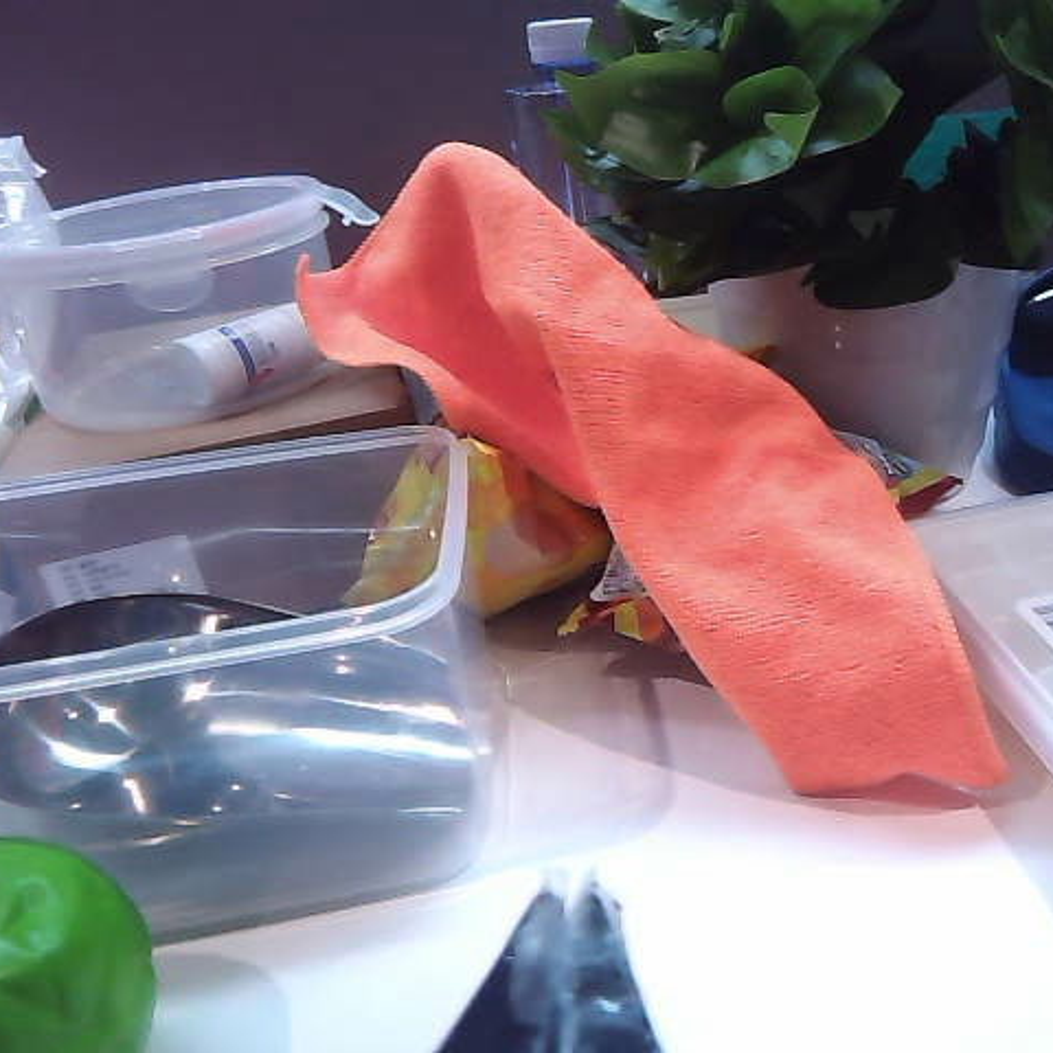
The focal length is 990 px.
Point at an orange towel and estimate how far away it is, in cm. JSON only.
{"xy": [766, 538], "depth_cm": 33.0}
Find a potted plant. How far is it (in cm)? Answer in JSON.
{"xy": [790, 141], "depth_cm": 31.6}
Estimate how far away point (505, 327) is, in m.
0.367
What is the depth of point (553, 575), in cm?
40.7
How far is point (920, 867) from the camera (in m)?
0.301
